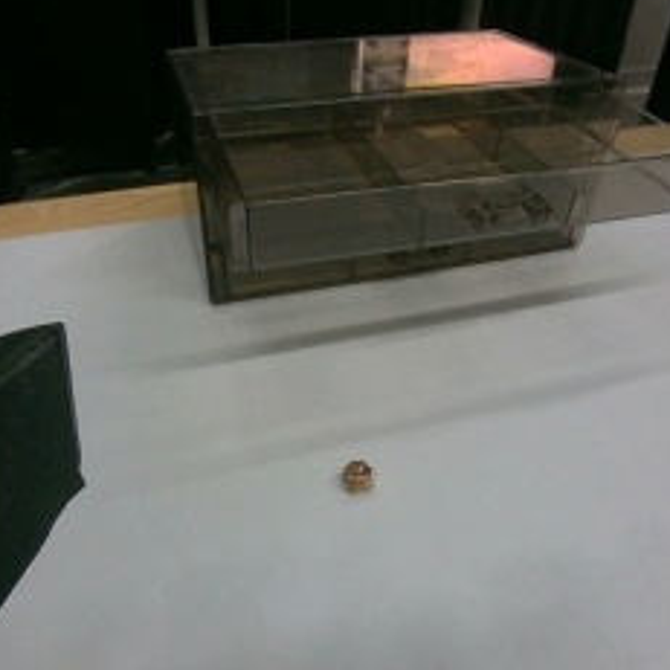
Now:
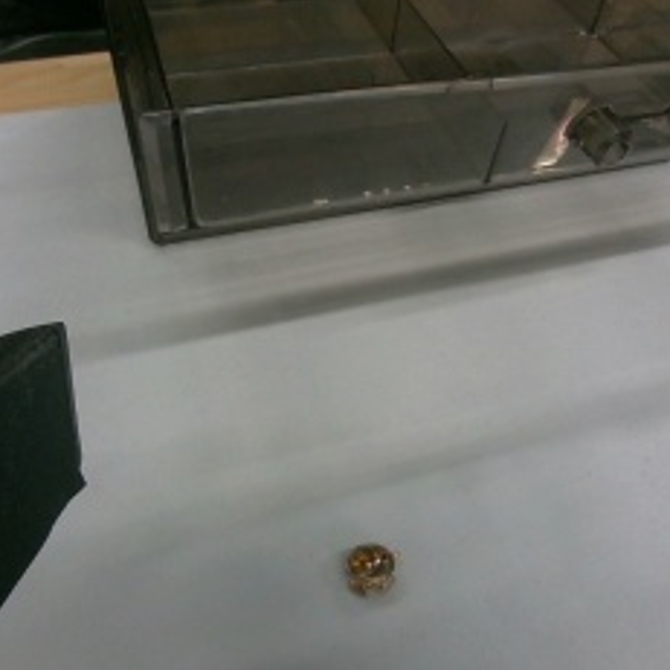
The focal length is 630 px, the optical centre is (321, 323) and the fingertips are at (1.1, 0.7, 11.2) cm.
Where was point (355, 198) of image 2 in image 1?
[348, 271]
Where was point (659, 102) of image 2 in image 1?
[516, 198]
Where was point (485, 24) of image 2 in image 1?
[430, 159]
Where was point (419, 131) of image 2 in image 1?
[386, 226]
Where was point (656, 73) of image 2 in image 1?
[511, 182]
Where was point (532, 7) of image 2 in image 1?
[461, 148]
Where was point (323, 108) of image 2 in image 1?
[324, 204]
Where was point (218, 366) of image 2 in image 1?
[257, 374]
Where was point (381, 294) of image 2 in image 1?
[367, 332]
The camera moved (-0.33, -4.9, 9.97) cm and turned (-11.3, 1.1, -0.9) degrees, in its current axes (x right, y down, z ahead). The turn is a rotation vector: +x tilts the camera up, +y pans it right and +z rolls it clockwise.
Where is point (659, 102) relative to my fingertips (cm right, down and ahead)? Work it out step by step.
In image 1: (516, 198)
Lens distortion: small
Without the rotation = (516, 198) rotated by (11.3, -1.1, 0.9) degrees = (517, 66)
Parallax in x = 517 - 659 = -142 px
Pixels from centre = 517 - 321 = 196 px
Depth = (focal length · move right - pixels from centre · move ahead) / parallax = (630 · (-0.33) - 196 · 9.97) / (-142) = (-207.9 - 1954.12) / (-142) = -2162.02 / (-142) = 15.2 cm
Right of the camera = (x - centre x) · depth / focal length = (659 - 321) · 15.2 / 630 = 8.2 cm
Down from the camera = (y - centre y) · depth / focal length = (102 - 323) · 15.2 / 630 = -5.3 cm
Offset = (right, down, depth) - fingertips = (8.2, -5.3, 15.2) - (1.1, 0.7, 11.2) = (7.1, -6.0, 4.0) cm
Between the fingers? no
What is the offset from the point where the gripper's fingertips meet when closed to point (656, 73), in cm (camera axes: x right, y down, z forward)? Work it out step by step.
In image 1: (511, 182)
Lens distortion: small
Without the rotation = (511, 182) rotated by (11.3, -1.1, 0.9) degrees = (513, 48)
Parallax in x = 513 - 656 = -143 px
Pixels from centre = 513 - 321 = 192 px
Depth = (focal length · move right - pixels from centre · move ahead) / parallax = (630 · (-0.33) - 192 · 9.97) / (-143) = (-207.9 - 1914.24) / (-143) = -2122.14 / (-143) = 14.8 cm
Right of the camera = (x - centre x) · depth / focal length = (656 - 321) · 14.8 / 630 = 7.9 cm
Down from the camera = (y - centre y) · depth / focal length = (73 - 323) · 14.8 / 630 = -5.9 cm
Offset = (right, down, depth) - fingertips = (7.9, -5.9, 14.8) - (1.1, 0.7, 11.2) = (6.8, -6.6, 3.6) cm
Between the fingers? no
